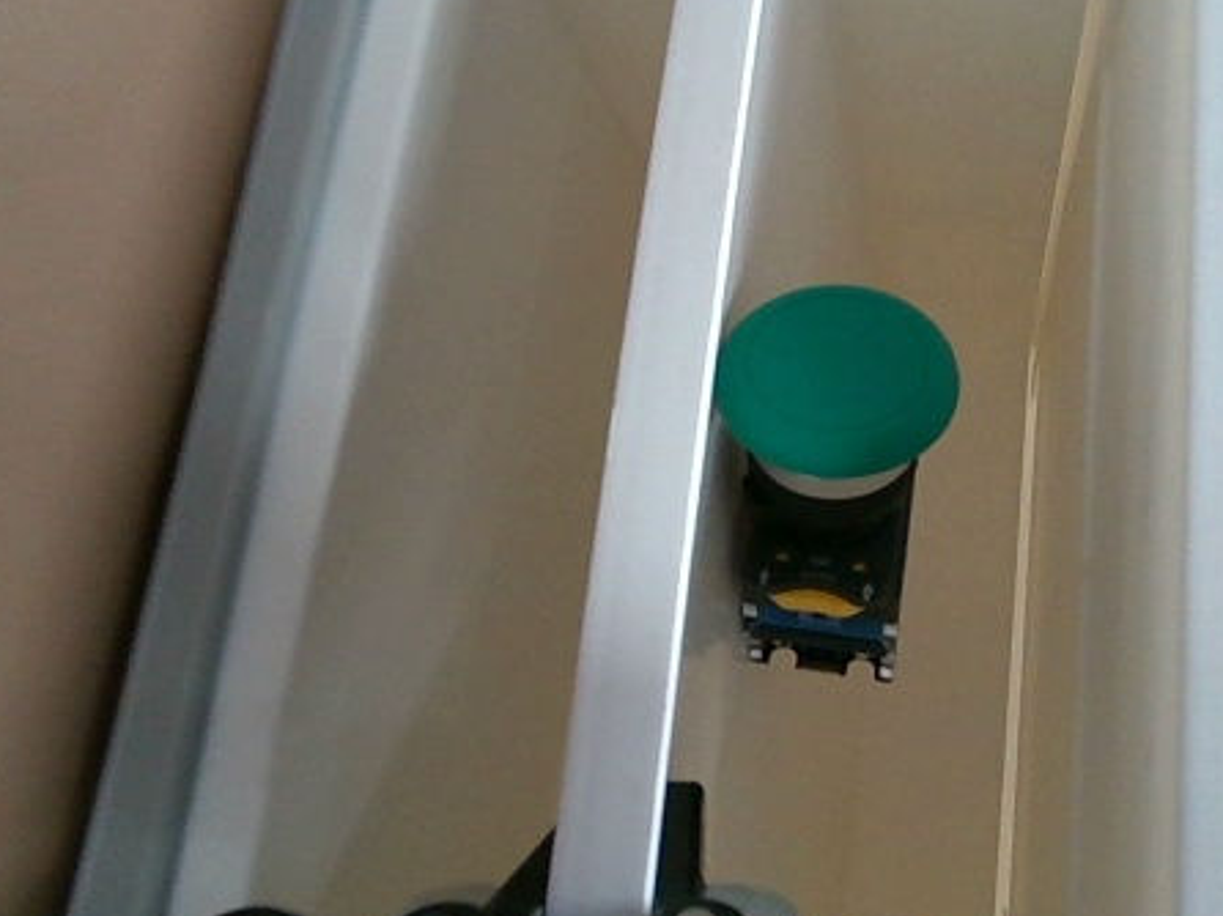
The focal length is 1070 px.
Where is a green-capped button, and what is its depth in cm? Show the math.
Location: (837, 374)
Edges: (837, 286), (837, 478)
Size in pixels = 478 − 286 = 192 px
True size ≈ 3.0 cm
Distance = focal length × true size / size in pixels = 1070 × 3.0 / 192 = 16.7 cm
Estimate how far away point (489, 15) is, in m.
0.203
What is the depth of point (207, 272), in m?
0.173
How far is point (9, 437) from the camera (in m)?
0.140
